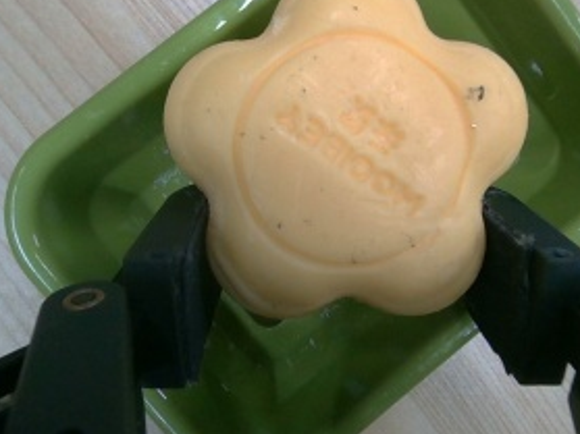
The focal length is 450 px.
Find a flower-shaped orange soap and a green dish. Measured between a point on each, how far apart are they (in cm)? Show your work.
Flower-shaped orange soap: at (346, 119), depth ~ 6.6 cm
Green dish: at (304, 376), depth ~ 11.8 cm
Offset in the image plane ~ 5.9 cm
Depth offset = 11.8 - 6.6 = 5.2 cm
Straight-line distance = sqrt(offset in the image plane**2 + depth offset**2) = sqrt(5.9**2 + 5.2**2) = 7.9 cm
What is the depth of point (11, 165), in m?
0.123
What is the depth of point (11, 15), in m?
0.122
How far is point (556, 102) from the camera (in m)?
0.111
